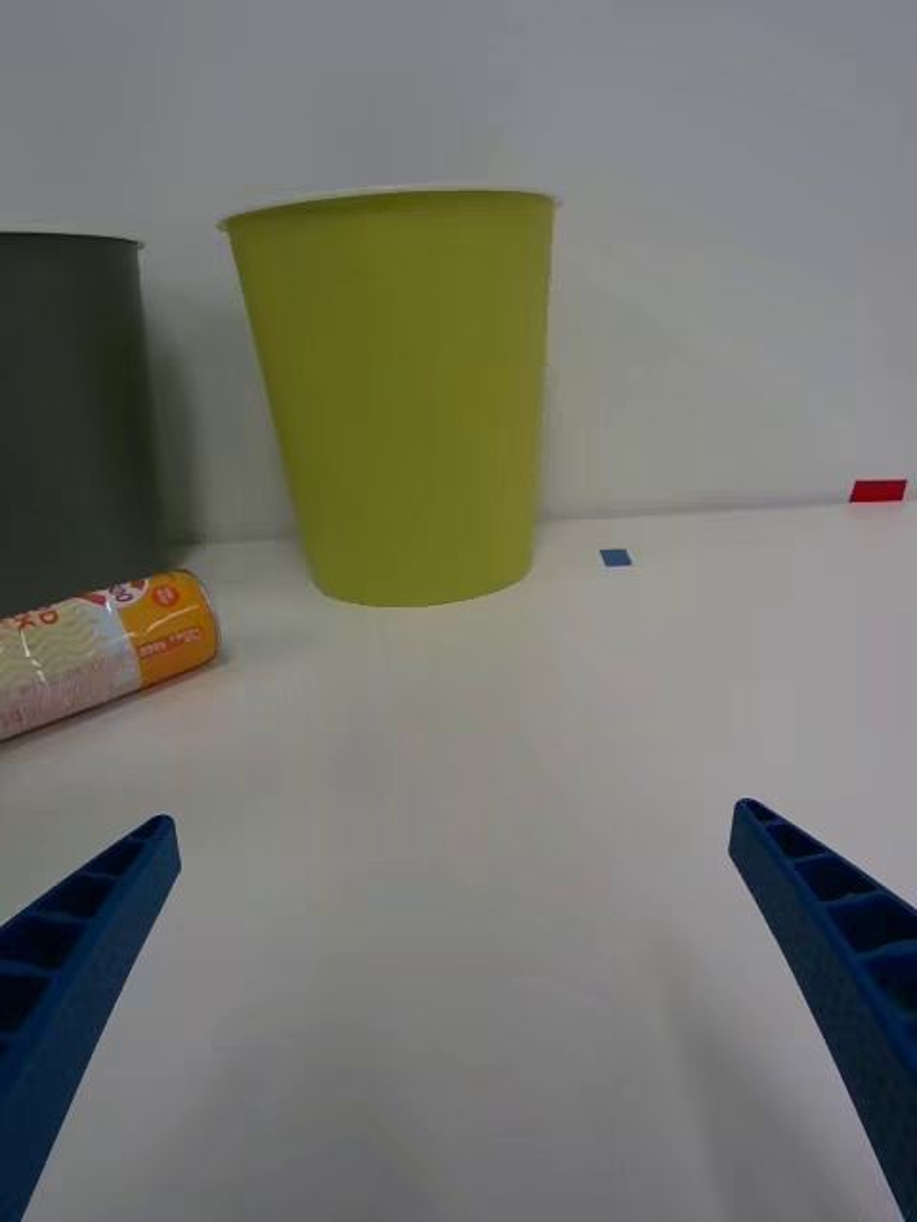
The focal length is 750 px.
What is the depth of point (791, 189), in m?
0.54
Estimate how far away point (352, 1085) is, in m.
0.18
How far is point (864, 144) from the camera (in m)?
0.53
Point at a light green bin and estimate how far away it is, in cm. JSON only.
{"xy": [396, 392], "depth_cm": 41.2}
